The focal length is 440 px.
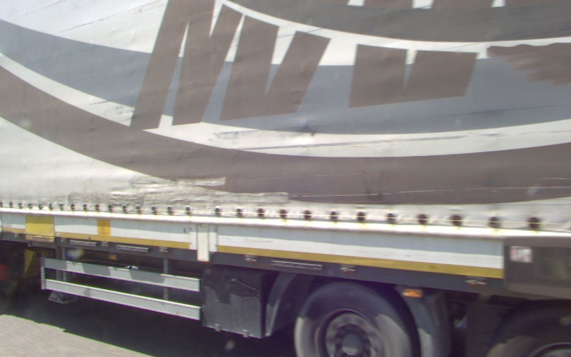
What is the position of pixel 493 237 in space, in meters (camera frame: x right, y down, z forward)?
(1.16, 0.32, 2.41)

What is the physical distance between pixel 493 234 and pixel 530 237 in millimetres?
183

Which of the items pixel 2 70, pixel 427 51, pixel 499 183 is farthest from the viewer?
pixel 2 70

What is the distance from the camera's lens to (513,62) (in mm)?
2355

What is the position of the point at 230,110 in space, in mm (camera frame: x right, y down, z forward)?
(-426, -505, 3409)

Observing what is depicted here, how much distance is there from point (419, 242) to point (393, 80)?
0.98 m

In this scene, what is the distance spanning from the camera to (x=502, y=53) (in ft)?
7.84

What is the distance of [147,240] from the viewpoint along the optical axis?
3.98 meters

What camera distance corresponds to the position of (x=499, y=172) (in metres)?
2.39

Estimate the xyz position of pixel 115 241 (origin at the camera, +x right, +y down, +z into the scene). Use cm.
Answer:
(-159, 57, 410)

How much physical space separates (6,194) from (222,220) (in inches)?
128

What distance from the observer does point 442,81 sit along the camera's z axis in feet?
8.38

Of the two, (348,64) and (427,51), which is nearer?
(427,51)

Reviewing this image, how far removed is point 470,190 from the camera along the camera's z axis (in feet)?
8.12

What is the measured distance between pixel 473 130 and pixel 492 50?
0.43m

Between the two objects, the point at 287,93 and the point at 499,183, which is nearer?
the point at 499,183

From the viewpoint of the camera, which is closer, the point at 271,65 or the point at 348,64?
the point at 348,64

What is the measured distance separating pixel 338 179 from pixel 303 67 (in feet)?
2.63

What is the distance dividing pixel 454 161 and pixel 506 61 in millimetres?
581

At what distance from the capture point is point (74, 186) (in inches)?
176

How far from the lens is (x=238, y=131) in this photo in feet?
11.0

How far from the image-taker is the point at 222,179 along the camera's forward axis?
11.2ft

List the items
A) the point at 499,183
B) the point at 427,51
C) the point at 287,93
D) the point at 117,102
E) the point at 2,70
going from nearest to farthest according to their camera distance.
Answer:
1. the point at 499,183
2. the point at 427,51
3. the point at 287,93
4. the point at 117,102
5. the point at 2,70
